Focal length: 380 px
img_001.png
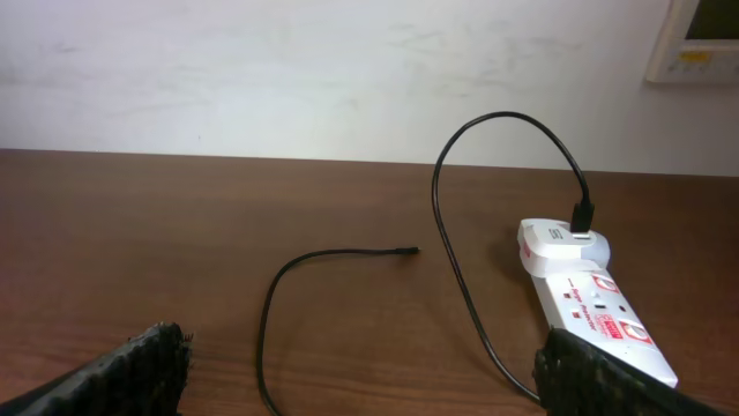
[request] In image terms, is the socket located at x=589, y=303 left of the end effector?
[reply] no
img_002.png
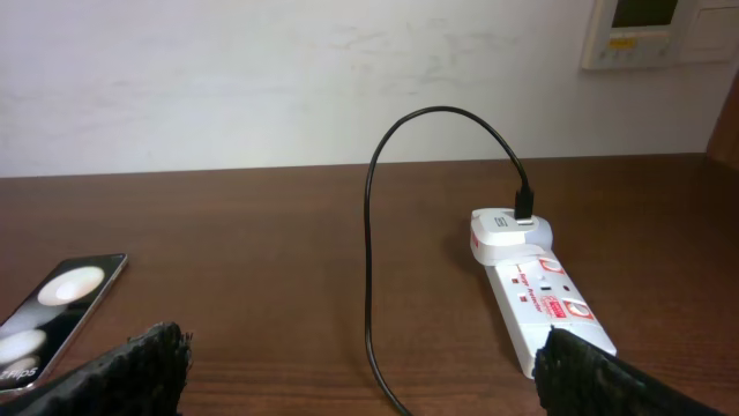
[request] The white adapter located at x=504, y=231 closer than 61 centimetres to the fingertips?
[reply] yes
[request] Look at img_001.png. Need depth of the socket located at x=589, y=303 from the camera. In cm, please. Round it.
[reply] 32
